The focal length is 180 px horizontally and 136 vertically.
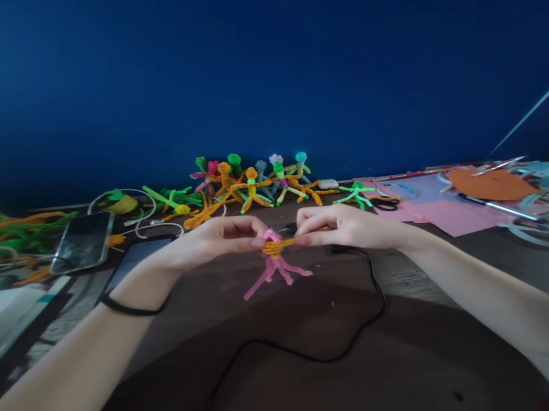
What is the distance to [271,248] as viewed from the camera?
0.184 metres

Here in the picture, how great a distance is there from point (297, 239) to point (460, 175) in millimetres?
540

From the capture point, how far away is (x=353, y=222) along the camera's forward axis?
175mm

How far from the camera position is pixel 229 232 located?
0.204 meters

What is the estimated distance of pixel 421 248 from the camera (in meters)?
0.164

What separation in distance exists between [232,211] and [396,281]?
0.357 m

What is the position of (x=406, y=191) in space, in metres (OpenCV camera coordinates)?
(0.333, -0.047, 0.439)

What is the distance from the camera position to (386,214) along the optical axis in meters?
0.382

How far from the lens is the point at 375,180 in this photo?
0.499 meters

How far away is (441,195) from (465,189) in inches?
2.20

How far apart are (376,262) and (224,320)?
0.797ft

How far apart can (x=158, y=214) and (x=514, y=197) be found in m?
0.810

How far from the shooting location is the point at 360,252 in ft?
0.987

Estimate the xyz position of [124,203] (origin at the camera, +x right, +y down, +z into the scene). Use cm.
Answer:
(-32.9, -0.5, 42.5)

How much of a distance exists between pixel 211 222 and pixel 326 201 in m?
0.319

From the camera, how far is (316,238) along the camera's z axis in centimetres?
18.3

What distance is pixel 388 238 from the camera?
0.162m

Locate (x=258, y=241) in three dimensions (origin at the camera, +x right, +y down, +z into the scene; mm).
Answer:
(-15, 49, 185)
